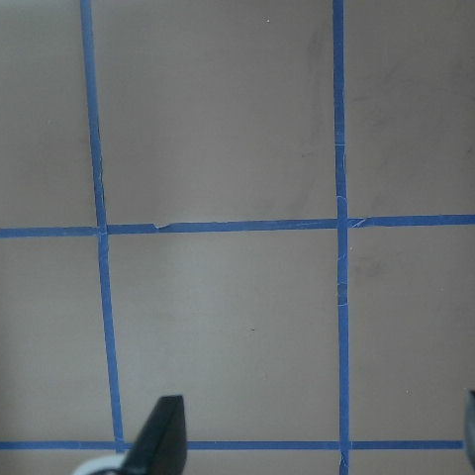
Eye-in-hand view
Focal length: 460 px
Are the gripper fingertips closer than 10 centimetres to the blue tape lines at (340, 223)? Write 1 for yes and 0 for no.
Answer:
0
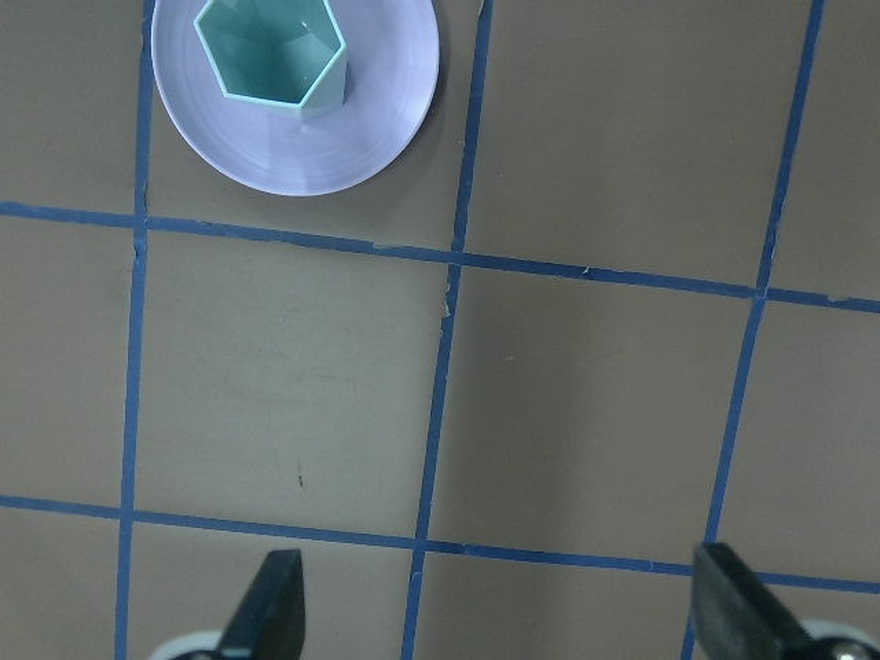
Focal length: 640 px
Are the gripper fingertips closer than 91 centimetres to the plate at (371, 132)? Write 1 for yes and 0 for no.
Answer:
1
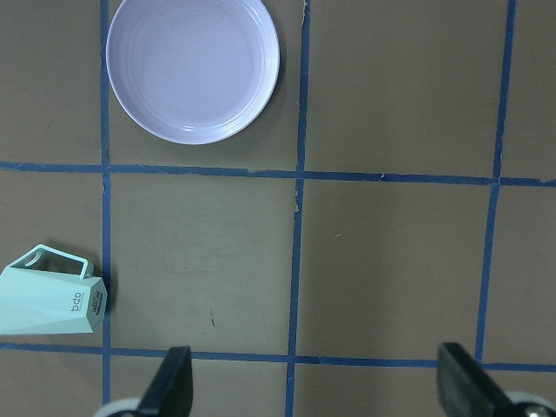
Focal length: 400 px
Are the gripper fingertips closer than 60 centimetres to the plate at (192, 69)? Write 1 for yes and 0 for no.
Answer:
1
